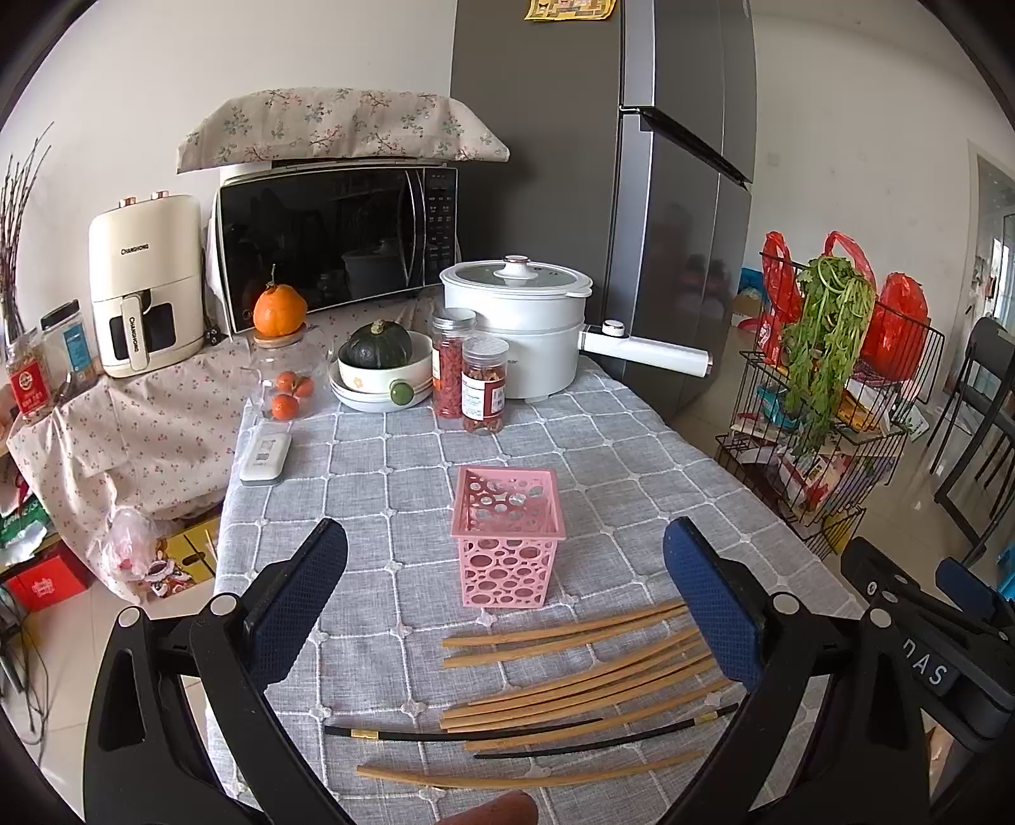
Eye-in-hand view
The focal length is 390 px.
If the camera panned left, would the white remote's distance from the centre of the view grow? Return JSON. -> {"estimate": "no"}
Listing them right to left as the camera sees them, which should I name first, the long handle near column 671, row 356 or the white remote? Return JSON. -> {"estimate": "the long handle"}
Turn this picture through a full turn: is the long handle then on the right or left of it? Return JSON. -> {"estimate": "right"}
